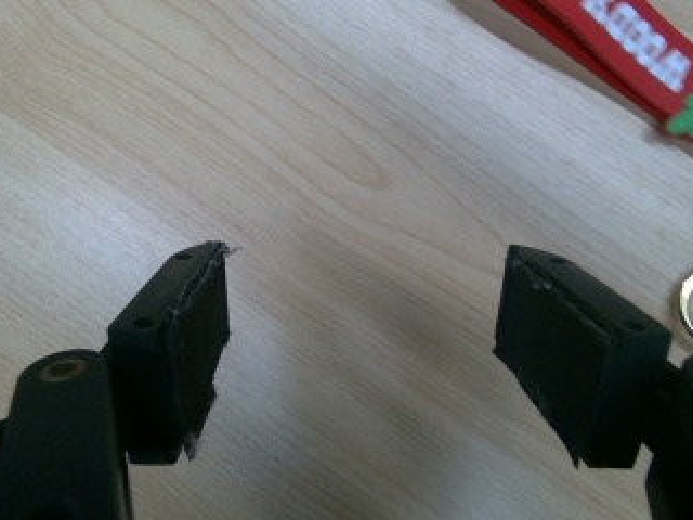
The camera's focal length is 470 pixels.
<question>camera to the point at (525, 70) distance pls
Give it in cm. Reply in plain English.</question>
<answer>The point at (525, 70) has a depth from the camera of 12.8 centimetres.</answer>
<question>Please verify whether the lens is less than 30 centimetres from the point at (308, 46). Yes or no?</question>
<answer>Yes.</answer>
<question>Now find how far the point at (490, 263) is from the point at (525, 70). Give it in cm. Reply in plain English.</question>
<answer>The real-world distance between the point at (525, 70) and the point at (490, 263) is approximately 5.2 centimetres.</answer>
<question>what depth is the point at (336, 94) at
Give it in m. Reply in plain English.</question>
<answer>In camera coordinates, the point at (336, 94) has a depth of 0.130 metres.</answer>
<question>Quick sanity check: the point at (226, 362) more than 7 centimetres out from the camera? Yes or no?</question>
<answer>Yes.</answer>
